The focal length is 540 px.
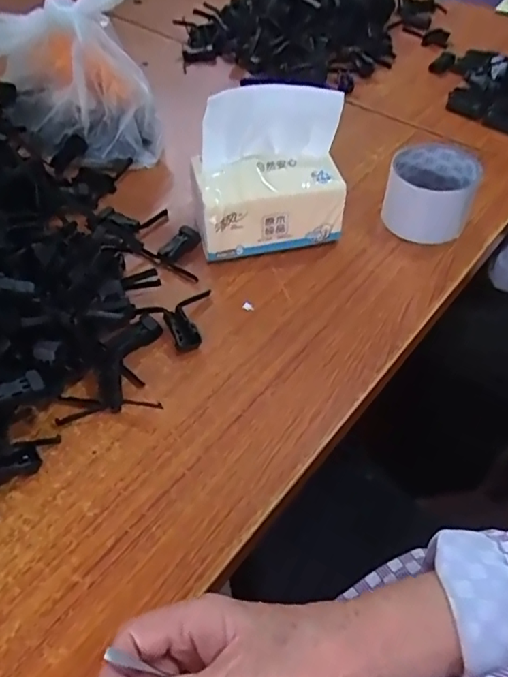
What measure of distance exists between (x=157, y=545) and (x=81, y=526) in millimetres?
54

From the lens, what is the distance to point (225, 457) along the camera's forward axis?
1.289 feet

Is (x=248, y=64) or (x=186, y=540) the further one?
(x=248, y=64)

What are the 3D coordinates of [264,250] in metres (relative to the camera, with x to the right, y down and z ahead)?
(0.010, -0.084, 0.520)

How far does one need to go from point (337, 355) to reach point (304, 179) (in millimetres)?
166

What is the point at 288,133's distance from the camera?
48.7cm

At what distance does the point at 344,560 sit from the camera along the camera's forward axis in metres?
0.464

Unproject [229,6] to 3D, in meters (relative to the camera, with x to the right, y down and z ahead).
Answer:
(-0.039, -0.534, 0.871)

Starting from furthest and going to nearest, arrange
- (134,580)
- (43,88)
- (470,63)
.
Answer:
(470,63) > (43,88) > (134,580)

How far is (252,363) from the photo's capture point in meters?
0.448

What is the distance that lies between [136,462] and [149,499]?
31mm

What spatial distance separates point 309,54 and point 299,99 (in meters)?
0.360

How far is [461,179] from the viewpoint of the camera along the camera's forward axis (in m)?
0.547

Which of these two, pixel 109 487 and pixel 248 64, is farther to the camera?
pixel 248 64

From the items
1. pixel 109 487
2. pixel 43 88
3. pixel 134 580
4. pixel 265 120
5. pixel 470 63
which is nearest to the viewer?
pixel 134 580

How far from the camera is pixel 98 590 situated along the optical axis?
0.335 m

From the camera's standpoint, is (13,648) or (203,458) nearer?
(13,648)

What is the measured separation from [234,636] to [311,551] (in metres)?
0.213

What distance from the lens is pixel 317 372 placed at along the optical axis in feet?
1.449

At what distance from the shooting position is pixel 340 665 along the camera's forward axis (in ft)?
0.888

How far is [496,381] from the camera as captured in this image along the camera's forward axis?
68.6cm

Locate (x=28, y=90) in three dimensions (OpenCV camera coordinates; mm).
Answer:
(-268, -295, 645)

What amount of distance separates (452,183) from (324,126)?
0.162m
